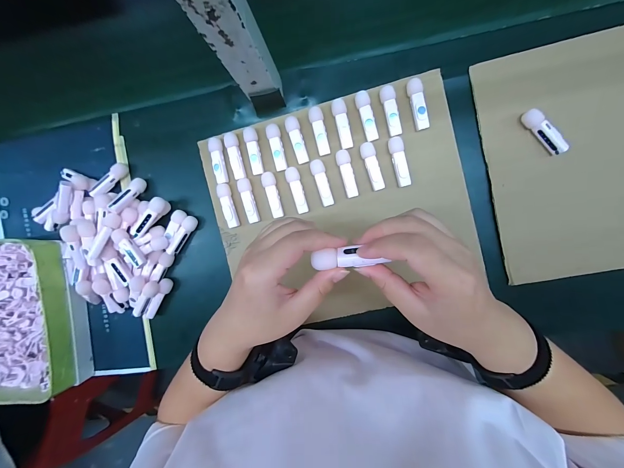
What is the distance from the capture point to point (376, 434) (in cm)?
20.2

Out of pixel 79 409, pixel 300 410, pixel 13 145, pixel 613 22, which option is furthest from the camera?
pixel 79 409

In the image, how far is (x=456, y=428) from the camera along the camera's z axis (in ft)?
0.65

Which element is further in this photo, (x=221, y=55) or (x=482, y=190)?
(x=482, y=190)

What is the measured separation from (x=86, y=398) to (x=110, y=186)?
0.80 meters

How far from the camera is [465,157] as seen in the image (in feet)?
1.15

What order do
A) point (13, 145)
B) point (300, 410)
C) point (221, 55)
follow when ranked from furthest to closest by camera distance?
point (13, 145) > point (221, 55) > point (300, 410)

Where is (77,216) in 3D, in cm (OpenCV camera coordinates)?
(-34.7, -2.6, 39.2)

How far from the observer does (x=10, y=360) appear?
1.278 feet

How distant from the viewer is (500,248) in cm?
35.1

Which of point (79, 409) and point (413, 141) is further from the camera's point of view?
point (79, 409)

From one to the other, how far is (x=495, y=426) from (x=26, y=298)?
583 mm

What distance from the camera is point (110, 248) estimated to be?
0.38 metres

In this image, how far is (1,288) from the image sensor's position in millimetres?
382

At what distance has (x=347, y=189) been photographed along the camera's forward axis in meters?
0.36

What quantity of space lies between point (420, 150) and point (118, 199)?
16.67 inches

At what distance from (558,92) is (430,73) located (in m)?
0.16

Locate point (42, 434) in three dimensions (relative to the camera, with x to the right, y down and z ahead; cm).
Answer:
(-73.9, 54.9, 72.8)

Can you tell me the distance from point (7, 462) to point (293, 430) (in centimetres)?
92.0

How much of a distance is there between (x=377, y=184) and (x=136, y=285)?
1.233ft

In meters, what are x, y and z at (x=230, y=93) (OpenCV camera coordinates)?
(-0.114, -0.197, 0.373)

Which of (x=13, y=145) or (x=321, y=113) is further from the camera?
(x=13, y=145)

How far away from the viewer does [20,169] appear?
0.45 metres
